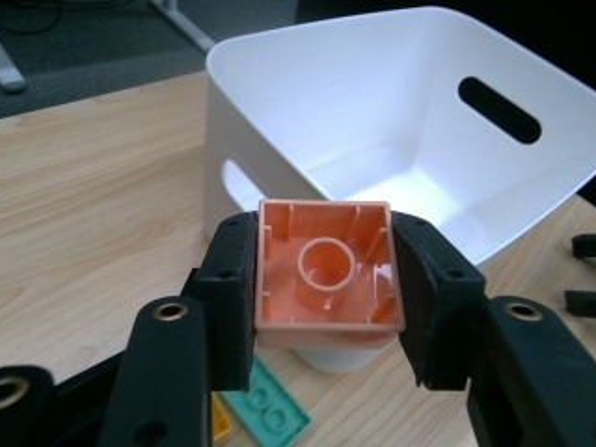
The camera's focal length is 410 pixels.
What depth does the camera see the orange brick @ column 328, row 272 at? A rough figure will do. 4 inches
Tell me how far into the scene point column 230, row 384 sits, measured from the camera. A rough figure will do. 3 inches
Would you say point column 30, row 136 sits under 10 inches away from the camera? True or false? False
